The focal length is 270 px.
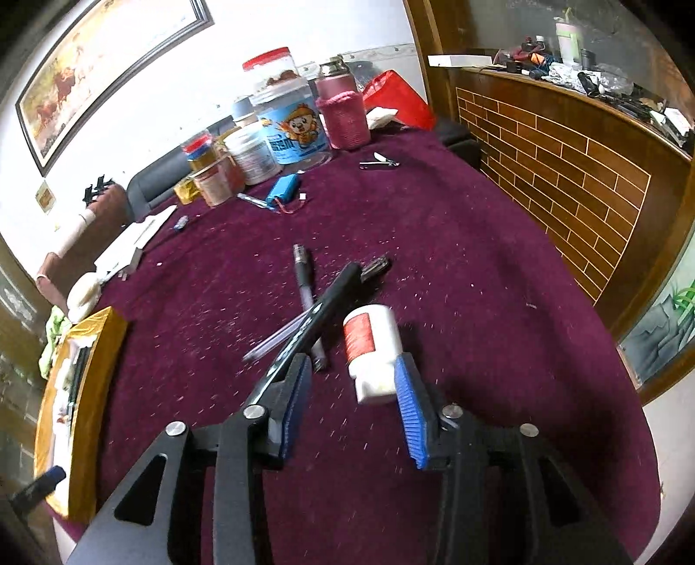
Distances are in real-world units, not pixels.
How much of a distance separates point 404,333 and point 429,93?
1.64m

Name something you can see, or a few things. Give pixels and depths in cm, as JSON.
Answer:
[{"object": "red label", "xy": [372, 347], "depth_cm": 15.3}, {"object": "black marker", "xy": [316, 321], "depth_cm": 19.0}, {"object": "wooden counter", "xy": [564, 173], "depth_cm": 54.0}, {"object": "blue battery pack", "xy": [285, 188], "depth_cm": 36.3}, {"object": "pen", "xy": [303, 283], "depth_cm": 23.8}, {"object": "blue-labelled tub", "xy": [295, 126], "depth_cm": 35.6}]

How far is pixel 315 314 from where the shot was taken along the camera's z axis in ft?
0.63

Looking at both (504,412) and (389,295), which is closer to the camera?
(504,412)

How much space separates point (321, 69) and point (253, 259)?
342 mm

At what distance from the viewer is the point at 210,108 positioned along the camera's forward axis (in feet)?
4.00

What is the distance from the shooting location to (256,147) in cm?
40.2

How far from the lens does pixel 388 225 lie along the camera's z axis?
0.27 meters

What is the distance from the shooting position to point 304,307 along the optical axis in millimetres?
226

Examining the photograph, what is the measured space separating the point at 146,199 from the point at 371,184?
1.72 m

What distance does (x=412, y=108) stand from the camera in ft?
2.92

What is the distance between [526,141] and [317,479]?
3.272ft

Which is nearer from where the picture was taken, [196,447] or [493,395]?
[196,447]

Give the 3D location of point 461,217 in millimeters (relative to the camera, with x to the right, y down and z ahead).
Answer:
(113, -77, 248)

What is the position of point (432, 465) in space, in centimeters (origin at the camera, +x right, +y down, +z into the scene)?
(2.4, 4.9, 6.2)

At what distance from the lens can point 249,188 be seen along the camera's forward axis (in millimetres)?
449

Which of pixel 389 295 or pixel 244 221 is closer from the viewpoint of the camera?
pixel 389 295

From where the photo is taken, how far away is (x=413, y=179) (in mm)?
316
